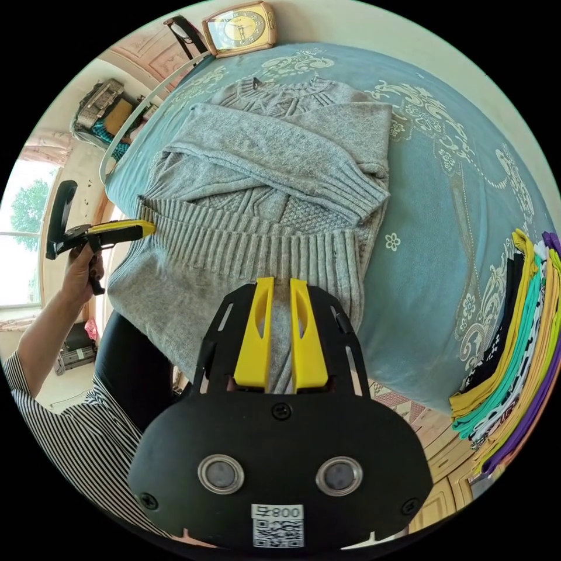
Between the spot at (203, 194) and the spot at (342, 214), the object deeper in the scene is the spot at (203, 194).
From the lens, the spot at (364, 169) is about 14 cm away.
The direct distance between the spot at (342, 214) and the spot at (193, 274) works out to 20 cm.
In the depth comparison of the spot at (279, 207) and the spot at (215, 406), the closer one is the spot at (215, 406).
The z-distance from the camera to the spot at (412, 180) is 15 cm.
